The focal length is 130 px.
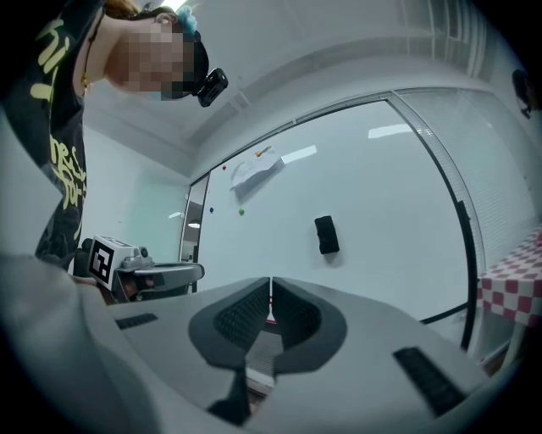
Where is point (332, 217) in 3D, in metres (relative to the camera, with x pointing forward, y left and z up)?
(0.364, -0.190, -0.008)

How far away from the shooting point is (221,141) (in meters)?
1.917

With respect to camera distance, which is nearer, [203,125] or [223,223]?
[223,223]

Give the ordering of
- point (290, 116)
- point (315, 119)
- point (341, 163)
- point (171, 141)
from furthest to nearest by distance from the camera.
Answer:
point (171, 141) > point (290, 116) > point (315, 119) > point (341, 163)

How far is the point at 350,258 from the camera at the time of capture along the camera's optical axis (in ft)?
0.997

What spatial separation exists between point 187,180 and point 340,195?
2.380 metres

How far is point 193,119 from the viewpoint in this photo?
5.951 ft

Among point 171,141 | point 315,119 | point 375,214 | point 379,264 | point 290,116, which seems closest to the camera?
point 379,264

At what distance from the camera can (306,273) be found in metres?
0.349

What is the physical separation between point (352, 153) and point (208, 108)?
242.9 centimetres

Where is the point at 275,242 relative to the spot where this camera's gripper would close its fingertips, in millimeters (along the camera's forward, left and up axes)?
(324, -28, -43)

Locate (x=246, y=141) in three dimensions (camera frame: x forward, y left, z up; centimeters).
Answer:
(154.4, 30.7, 96.9)

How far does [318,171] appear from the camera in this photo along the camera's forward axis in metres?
0.434

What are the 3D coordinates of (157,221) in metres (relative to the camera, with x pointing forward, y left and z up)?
(1.457, 1.569, -0.098)

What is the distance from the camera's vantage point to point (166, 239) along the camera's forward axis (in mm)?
1501

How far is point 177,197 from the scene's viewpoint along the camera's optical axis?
179.0 centimetres

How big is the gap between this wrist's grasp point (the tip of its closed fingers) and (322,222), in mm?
295

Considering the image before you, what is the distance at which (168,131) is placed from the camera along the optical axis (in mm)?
1818

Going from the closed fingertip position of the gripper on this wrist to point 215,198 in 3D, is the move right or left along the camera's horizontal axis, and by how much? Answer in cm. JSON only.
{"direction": "left", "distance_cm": 30.2}

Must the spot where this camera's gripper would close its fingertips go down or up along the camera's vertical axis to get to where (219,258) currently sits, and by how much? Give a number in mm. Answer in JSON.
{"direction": "down", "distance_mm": 144}

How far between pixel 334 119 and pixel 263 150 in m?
0.374

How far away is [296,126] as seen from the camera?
565mm

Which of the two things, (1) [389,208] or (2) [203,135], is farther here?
(2) [203,135]

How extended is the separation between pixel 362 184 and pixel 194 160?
2.861m

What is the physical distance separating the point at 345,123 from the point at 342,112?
9.2 cm

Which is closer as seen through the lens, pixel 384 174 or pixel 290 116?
pixel 384 174

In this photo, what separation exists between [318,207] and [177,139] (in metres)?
2.922
